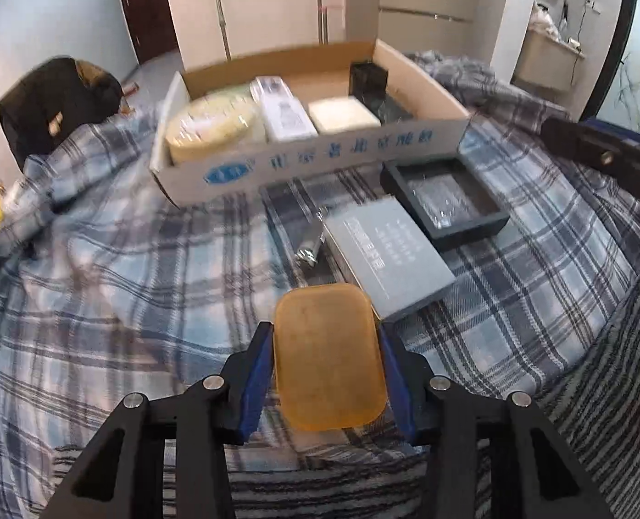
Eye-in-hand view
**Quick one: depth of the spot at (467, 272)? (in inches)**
6.1 in

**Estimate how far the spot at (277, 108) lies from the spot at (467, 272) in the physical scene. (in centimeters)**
19.2 cm

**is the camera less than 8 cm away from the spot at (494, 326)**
no

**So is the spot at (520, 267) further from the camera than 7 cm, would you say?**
yes

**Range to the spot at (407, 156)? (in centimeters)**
20.7 cm

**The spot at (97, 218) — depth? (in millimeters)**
190 mm

